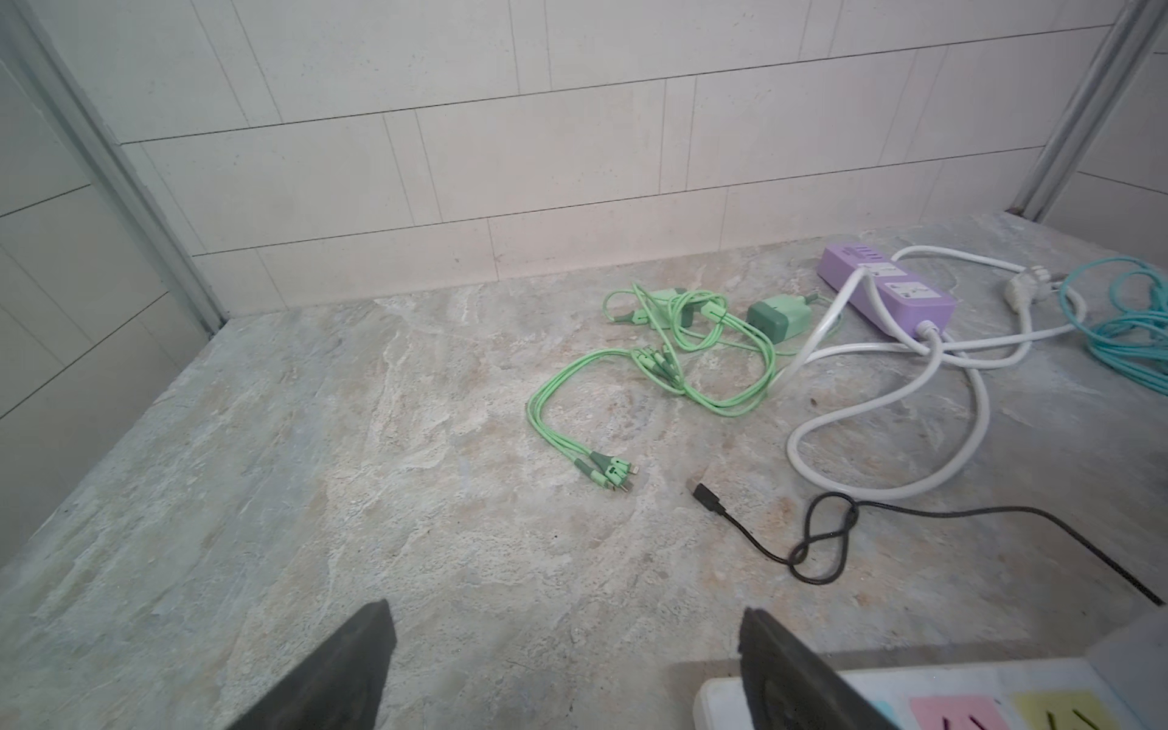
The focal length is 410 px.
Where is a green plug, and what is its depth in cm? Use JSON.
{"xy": [780, 315], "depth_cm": 39.9}
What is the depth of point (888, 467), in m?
0.296
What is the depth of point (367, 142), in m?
0.489
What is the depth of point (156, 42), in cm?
41.8
